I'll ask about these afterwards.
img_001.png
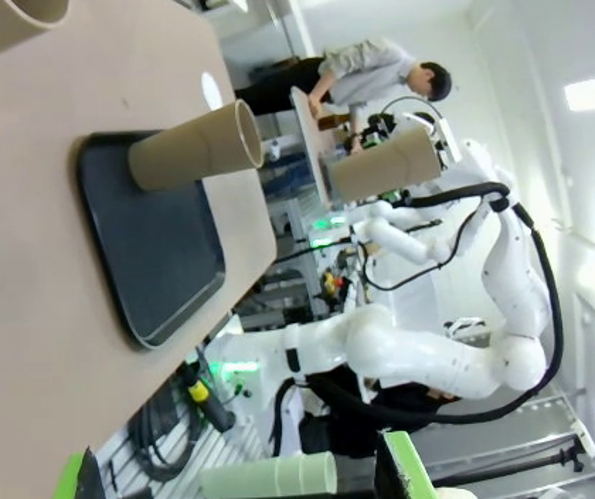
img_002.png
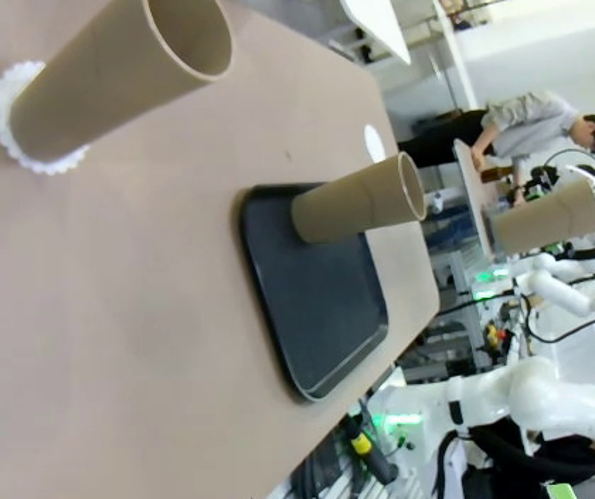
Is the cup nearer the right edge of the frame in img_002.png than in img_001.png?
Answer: yes
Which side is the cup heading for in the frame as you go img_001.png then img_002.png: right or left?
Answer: right
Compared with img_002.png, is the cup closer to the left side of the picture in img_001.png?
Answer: yes
